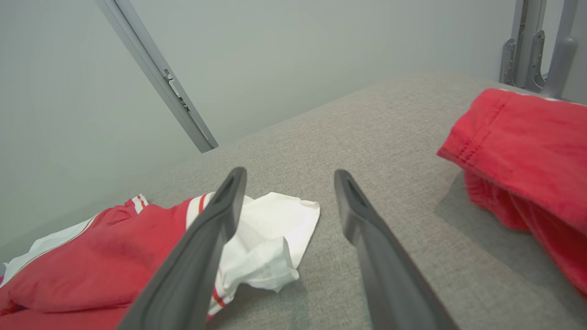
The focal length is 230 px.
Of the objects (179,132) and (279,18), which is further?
(179,132)

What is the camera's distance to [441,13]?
59.6 cm

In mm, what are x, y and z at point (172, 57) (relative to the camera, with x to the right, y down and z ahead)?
(-313, -280, 583)

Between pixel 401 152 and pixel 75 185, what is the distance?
952 millimetres

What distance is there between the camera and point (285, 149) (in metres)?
0.315

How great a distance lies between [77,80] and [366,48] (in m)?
0.779

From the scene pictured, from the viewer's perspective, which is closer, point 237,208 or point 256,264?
point 237,208

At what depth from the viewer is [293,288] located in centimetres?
16.1

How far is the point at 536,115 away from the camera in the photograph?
0.456ft

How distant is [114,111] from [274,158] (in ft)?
1.940

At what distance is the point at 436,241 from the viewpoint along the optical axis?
0.154 meters

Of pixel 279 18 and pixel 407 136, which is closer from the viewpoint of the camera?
pixel 407 136

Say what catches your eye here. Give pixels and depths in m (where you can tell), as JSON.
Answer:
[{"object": "slanted metal bar", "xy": [156, 77], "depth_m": 0.600}, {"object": "garment", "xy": [91, 256]}]

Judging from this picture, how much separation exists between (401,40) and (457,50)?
18.3cm

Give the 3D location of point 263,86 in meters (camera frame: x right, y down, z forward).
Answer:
(-0.083, -0.225, 0.651)

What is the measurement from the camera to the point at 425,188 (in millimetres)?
188

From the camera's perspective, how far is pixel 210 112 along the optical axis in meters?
0.672

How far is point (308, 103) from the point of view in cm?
69.3
